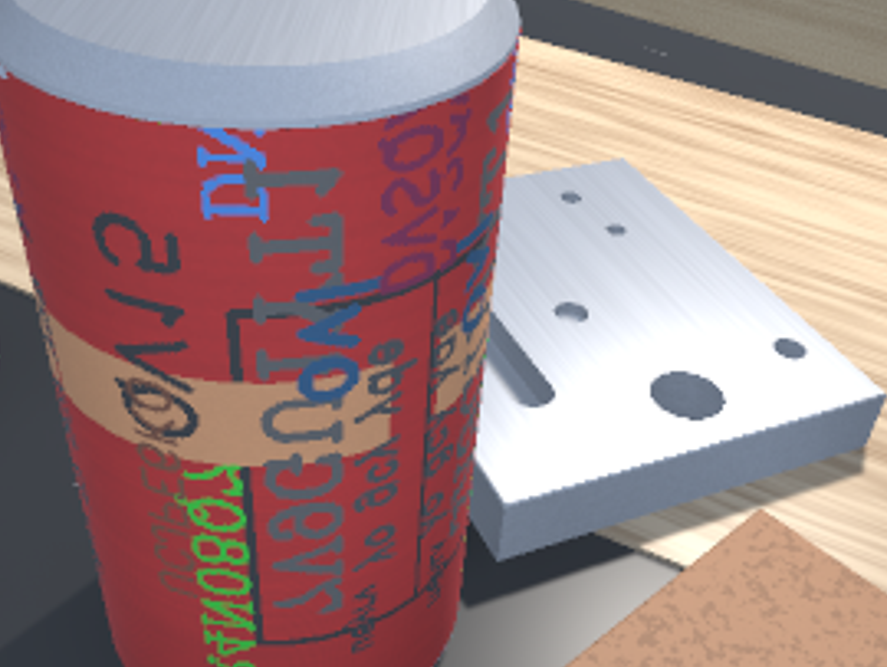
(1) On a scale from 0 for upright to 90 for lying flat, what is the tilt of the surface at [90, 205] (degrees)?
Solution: 0 deg
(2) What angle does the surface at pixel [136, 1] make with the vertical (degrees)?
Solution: 90 deg
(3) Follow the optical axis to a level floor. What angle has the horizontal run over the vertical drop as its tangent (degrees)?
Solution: 53 deg
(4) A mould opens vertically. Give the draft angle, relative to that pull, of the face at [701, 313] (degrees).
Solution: 90 deg
